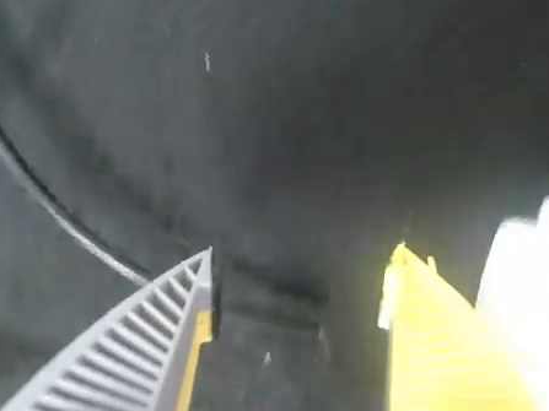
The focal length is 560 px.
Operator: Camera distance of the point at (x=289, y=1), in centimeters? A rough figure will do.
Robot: 14
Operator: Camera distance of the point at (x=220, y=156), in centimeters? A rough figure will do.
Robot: 14
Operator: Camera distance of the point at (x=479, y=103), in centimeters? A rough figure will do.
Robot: 14
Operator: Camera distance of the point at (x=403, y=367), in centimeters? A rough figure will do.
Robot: 9
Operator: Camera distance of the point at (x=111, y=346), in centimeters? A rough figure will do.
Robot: 9
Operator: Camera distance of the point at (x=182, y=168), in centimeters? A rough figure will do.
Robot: 15
